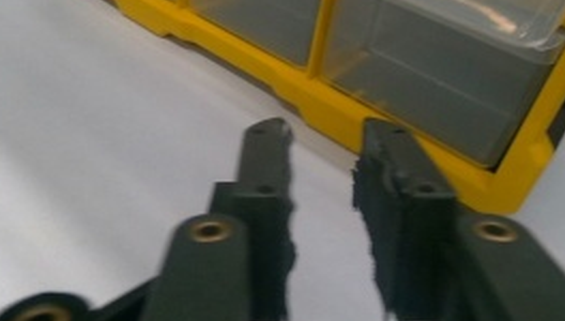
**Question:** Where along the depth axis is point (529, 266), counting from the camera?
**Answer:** Approximately 2.5 inches.

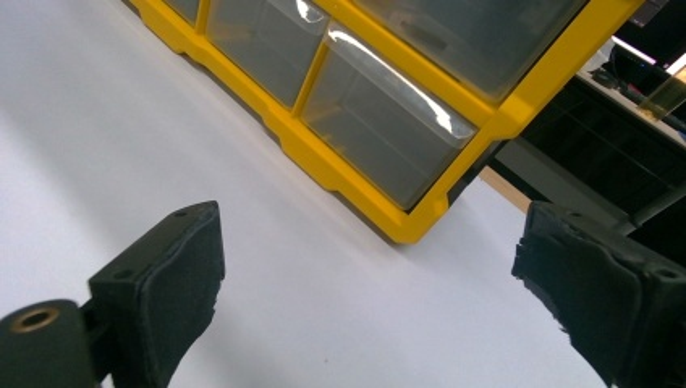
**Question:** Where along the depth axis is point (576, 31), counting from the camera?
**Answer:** Approximately 6.3 inches.

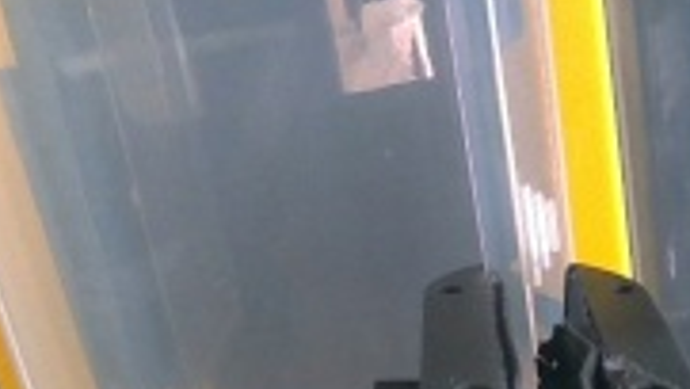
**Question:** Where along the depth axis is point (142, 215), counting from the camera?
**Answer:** Approximately 5.0 inches.

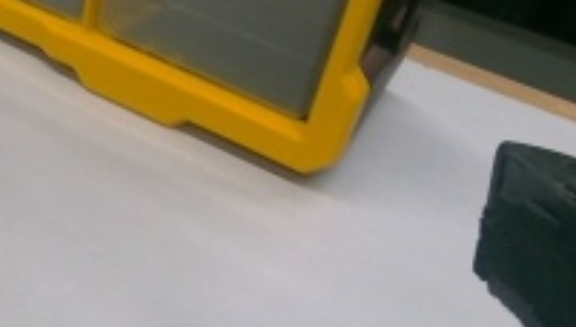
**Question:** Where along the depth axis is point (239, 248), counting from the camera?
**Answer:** Approximately 9.3 inches.

